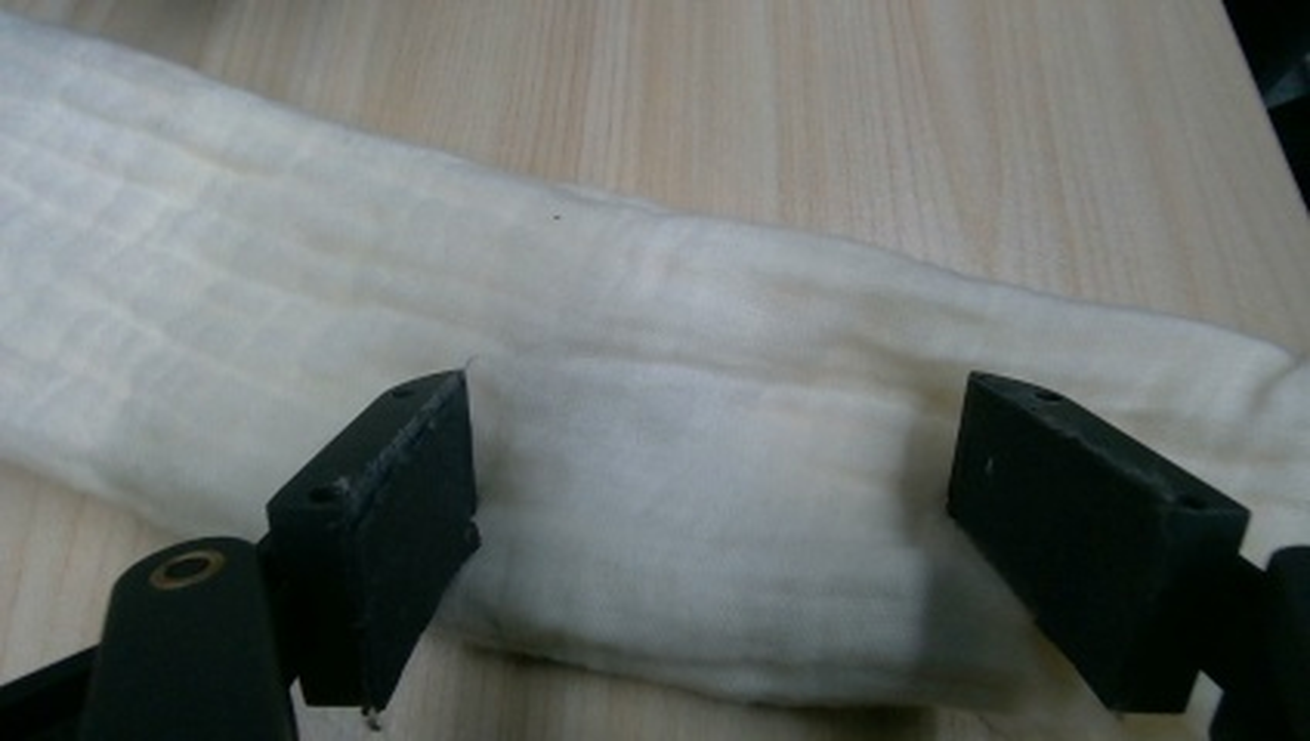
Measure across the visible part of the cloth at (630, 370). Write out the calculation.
Actual size ≈ 8.0 cm
Opposite edges: (555, 659), (671, 214)
Size in the image = √((671 - 555)² + (659 - 214)²) = 460 px
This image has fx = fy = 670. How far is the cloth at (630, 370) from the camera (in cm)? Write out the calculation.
Distance from the camera = focal length × actual size / size in the image = 670 × 8.0 / 460 = 11.7 cm
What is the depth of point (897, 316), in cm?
12.1
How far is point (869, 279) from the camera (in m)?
0.12
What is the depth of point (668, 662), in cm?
10.0
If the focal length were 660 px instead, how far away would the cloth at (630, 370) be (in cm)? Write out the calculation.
Distance from the camera = focal length × actual size / size in the image = 660 × 8.0 / 460 = 11.5 cm
